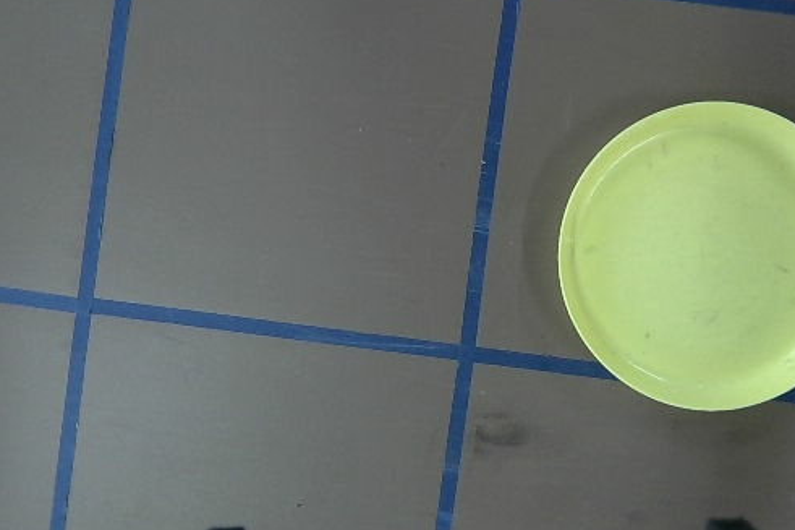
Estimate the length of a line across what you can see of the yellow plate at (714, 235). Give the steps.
Physical span ~ 18.5 cm
Edge pixels: (713, 102), (713, 409)
Span in the image = 409 - 102 = 307 px
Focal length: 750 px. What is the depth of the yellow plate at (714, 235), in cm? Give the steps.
Depth = focal length * physical span / span in the image = 750 * 18.5 / 307 = 45.2 cm
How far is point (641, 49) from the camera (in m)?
0.463
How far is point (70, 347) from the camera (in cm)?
47.5
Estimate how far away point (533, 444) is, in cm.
47.0
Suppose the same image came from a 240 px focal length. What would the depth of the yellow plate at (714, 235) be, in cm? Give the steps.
Depth = focal length * physical span / span in the image = 240 * 18.5 / 307 = 14.5 cm
